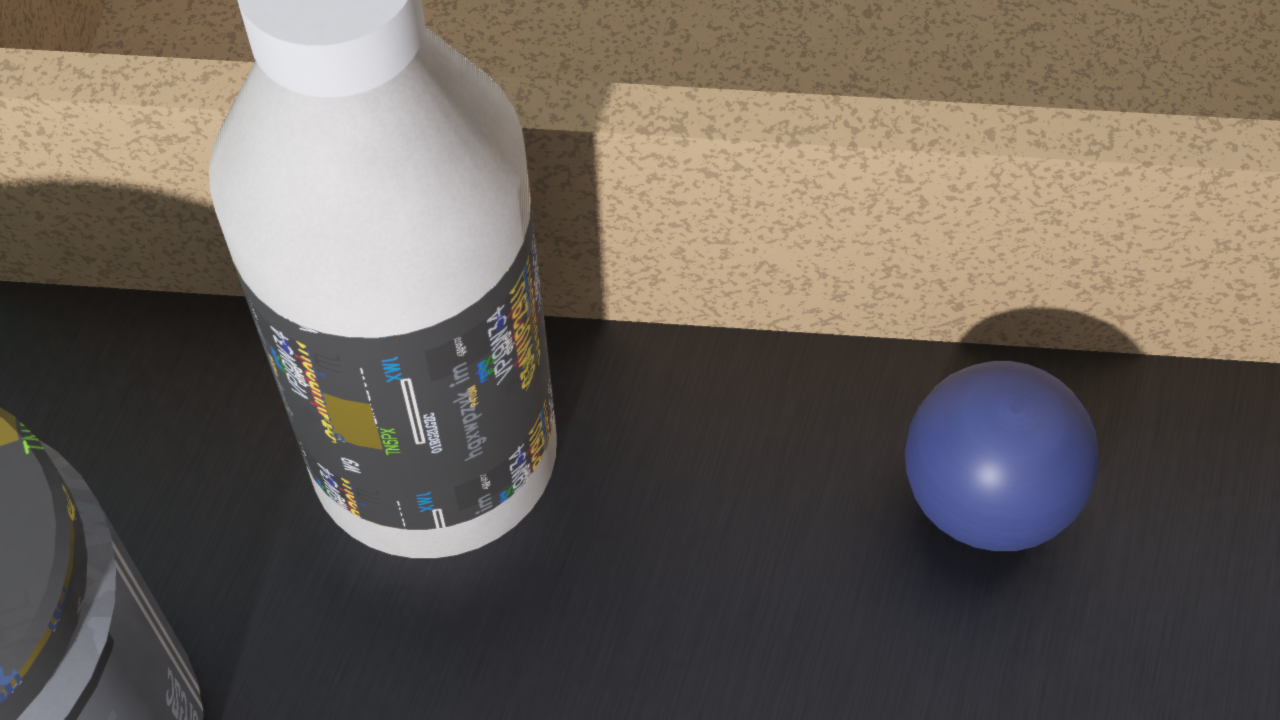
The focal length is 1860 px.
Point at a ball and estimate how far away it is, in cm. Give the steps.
Pixel: (1002, 456)
Opposite edges: (905, 456), (1098, 456)
Apparent size = 1098 - 905 = 193 px
True size ≈ 4.2 cm
Distance = focal length × true size / apparent size = 1860 × 4.2 / 193 = 40.5 cm
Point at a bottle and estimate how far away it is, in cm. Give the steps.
Pixel: (390, 271)
Opposite edges: (243, 289), (536, 256)
Apparent size = √((536 - 243)² + (289 - 256)²) = 295 px
True size ≈ 5.7 cm
Distance = focal length × true size / apparent size = 1860 × 5.7 / 295 = 35.9 cm
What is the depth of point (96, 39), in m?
0.511
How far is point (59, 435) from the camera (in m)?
0.450
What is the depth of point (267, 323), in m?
0.361
